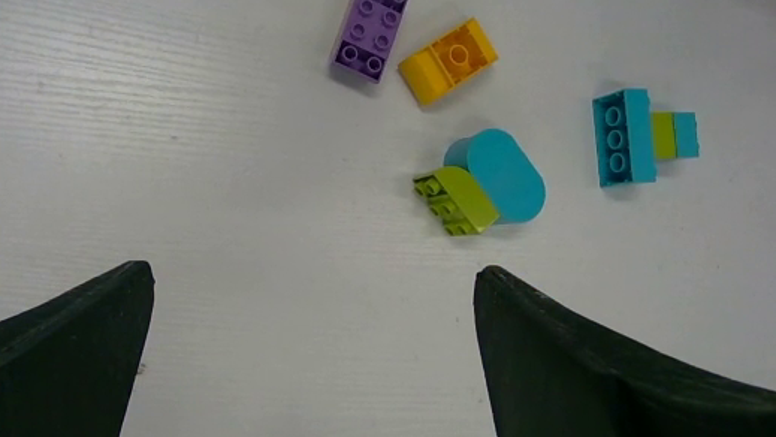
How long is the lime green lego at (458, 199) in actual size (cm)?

4.5

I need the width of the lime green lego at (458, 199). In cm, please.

3.2

